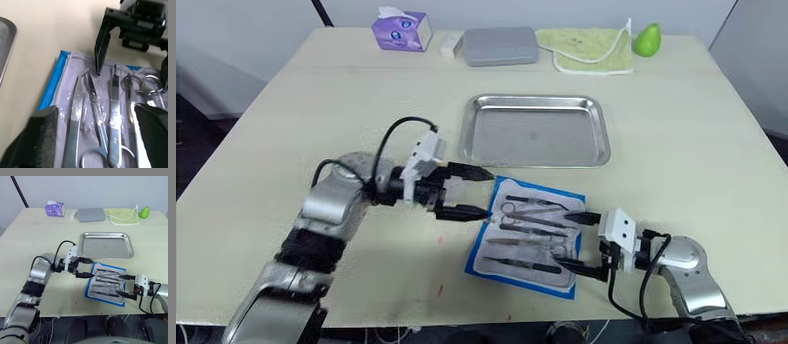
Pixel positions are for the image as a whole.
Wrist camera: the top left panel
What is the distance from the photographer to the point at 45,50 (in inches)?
9.36

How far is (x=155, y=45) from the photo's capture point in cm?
23.0

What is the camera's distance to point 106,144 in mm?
142

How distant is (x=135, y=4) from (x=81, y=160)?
0.599 feet

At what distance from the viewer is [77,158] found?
5.29 inches

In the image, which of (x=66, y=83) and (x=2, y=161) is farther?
(x=66, y=83)

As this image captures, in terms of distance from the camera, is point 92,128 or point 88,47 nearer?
point 92,128

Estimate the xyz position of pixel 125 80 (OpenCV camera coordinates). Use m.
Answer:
(0.048, -0.003, 0.199)

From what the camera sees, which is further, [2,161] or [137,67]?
[137,67]

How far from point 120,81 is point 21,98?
110 millimetres

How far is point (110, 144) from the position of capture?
14.1 cm

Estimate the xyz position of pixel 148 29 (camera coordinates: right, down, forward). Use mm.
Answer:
(77, -65, 211)

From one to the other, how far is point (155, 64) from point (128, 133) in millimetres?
118

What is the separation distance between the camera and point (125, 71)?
0.695 feet

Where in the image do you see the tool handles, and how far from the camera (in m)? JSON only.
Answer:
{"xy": [115, 114], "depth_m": 0.163}

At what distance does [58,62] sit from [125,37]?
0.096m

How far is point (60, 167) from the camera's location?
5.03 inches

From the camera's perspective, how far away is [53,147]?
0.264 ft
